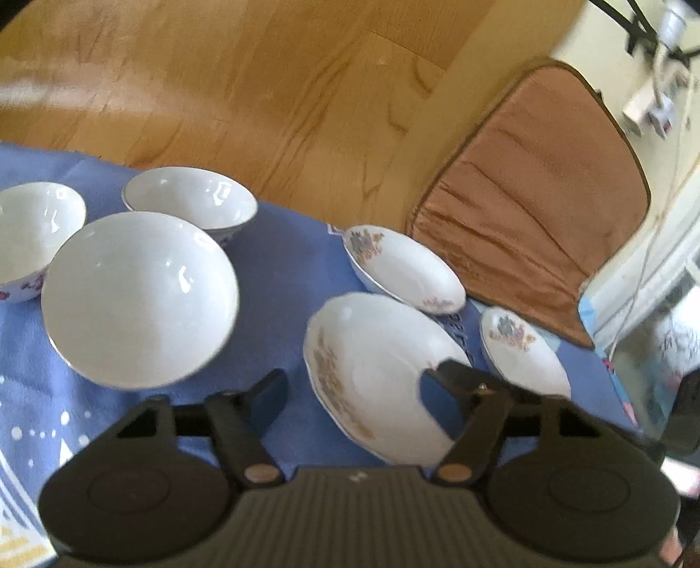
**Question:** Quick one: depth of the big bowl at (139, 296)?
**Answer:** 131 millimetres.

**Question:** Tell me how far into the scene the point at (542, 480) sits, measured from the camera.
**Answer:** 51 millimetres.

**Question:** Based on this photo, what's the distance between the big bowl at (139, 296) and the point at (542, 480)?
**Answer:** 167 millimetres.

